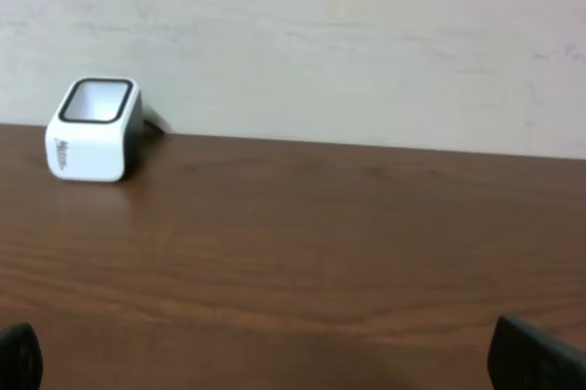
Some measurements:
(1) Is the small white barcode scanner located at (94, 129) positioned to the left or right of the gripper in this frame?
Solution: left
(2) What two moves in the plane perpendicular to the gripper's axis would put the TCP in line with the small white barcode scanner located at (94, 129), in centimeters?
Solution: left 17.7cm; down 5.8cm
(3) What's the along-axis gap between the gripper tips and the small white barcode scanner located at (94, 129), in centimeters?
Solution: approx. 39.0cm
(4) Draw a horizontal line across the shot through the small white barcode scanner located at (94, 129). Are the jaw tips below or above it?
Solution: below
